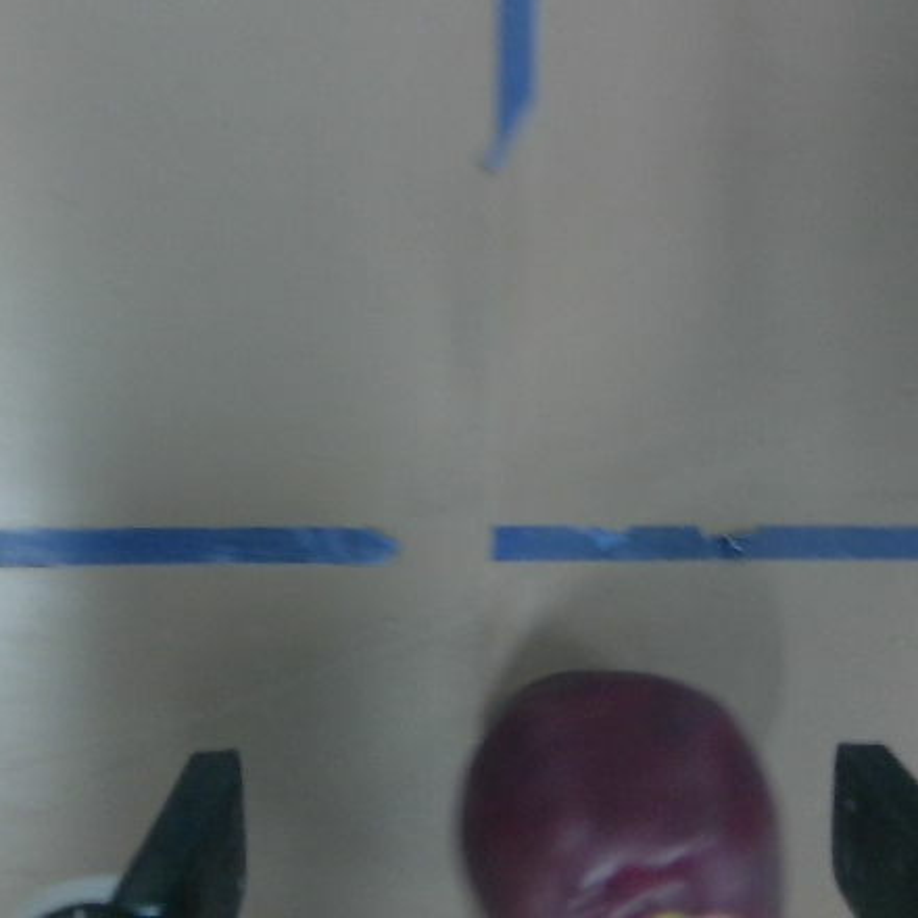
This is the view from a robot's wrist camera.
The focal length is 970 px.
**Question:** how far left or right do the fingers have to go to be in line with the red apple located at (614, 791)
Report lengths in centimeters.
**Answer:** right by 2cm

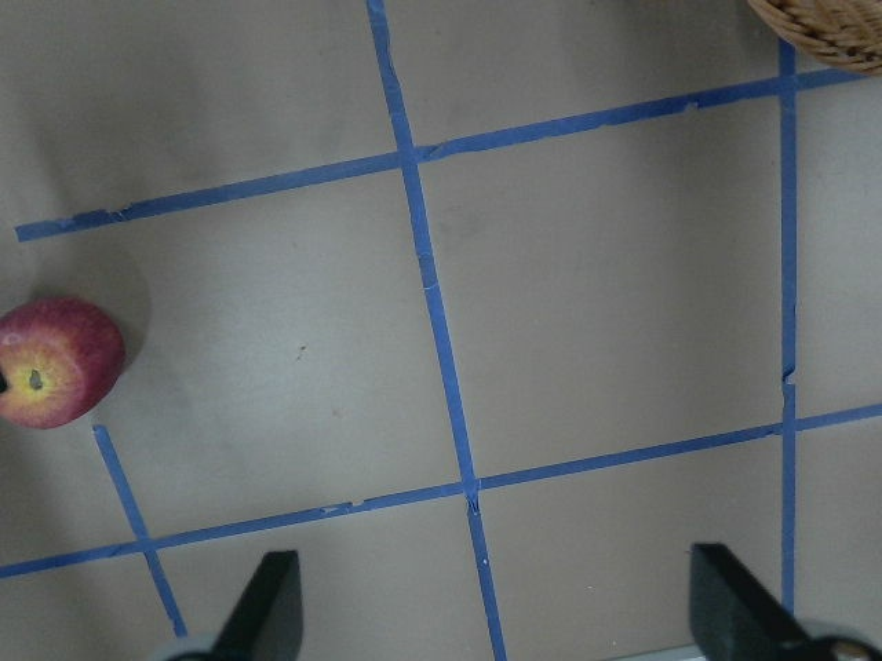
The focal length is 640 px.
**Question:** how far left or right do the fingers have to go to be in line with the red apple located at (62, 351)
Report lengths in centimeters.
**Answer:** left by 23cm

